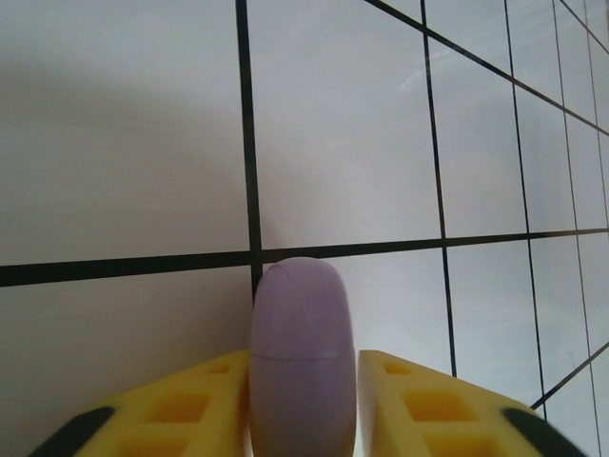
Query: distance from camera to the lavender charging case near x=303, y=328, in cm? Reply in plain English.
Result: The lavender charging case near x=303, y=328 sits about 7.1 centimetres away.
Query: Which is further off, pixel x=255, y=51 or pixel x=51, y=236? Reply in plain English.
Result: My answer is pixel x=255, y=51.
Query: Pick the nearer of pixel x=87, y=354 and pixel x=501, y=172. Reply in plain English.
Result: Should be pixel x=87, y=354.
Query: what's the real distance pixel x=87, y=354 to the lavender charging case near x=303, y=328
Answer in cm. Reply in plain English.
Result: 4.7 centimetres
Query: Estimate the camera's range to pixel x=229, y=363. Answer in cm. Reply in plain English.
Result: It's roughly 8.3 centimetres from the lens.
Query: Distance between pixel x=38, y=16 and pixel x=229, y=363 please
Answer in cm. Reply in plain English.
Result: 8.4 centimetres
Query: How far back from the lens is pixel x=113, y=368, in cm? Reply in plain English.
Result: Looks like 8.2 centimetres.
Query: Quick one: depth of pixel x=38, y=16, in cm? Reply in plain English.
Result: The camera is 7.8 centimetres from pixel x=38, y=16.
